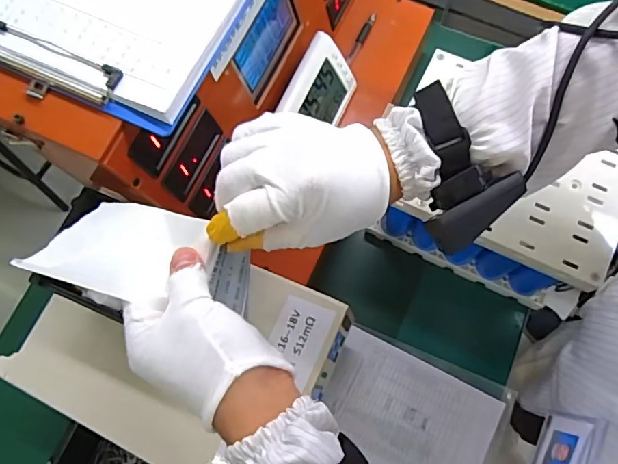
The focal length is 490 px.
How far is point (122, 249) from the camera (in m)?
0.332
